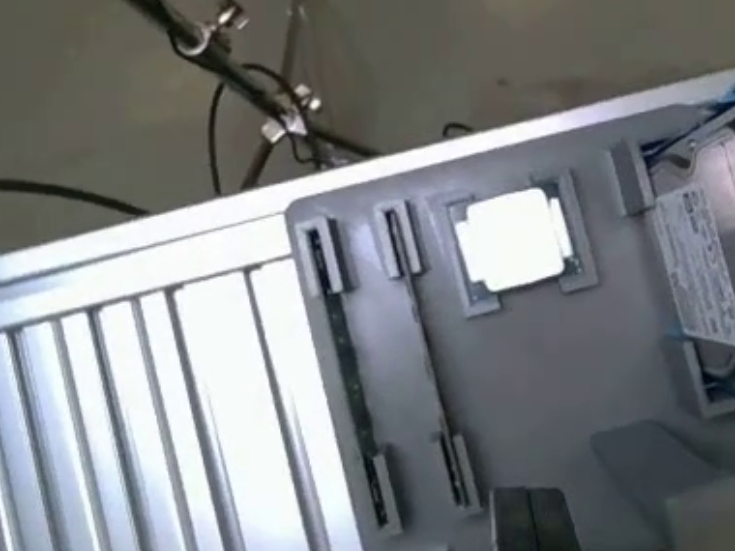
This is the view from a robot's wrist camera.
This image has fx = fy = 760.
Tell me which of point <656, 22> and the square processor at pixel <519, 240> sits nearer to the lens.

the square processor at pixel <519, 240>

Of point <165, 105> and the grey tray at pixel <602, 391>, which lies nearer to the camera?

the grey tray at pixel <602, 391>

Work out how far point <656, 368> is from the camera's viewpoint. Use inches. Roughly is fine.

about 14 inches

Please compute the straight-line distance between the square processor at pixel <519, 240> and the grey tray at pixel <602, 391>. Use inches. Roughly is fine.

about 3 inches

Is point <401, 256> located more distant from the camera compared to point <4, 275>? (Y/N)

N

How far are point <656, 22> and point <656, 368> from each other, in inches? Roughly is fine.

about 40 inches

